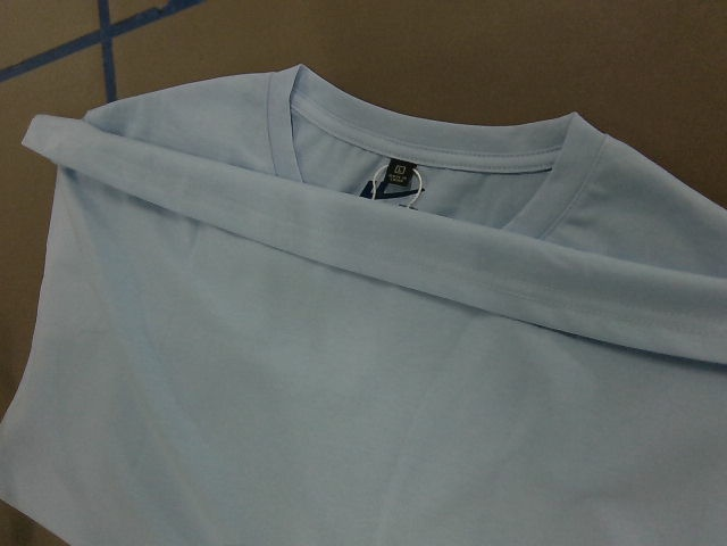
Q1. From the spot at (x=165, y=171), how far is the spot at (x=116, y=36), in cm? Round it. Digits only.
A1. 11

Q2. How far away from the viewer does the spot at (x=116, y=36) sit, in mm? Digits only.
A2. 372

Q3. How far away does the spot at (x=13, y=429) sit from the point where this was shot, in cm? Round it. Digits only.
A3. 40

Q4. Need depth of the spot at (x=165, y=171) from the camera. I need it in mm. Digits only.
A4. 350

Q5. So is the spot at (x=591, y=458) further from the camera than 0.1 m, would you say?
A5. Yep.

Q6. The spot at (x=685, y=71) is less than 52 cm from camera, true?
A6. Yep.

